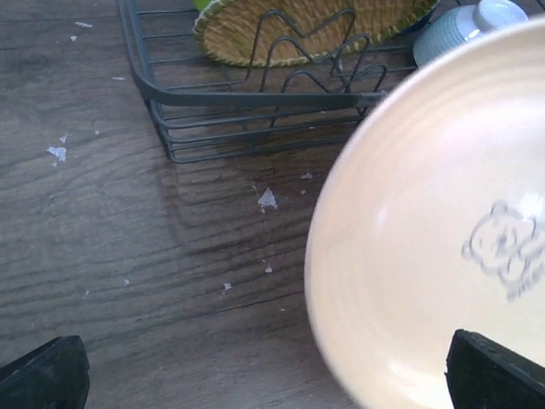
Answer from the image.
The point at 202,219 has a depth from the camera of 29.2 centimeters.
The plate located at 439,221 has a depth from the camera of 17.9 centimeters.
The point at 378,357 has a depth from the camera of 18.6 centimeters.
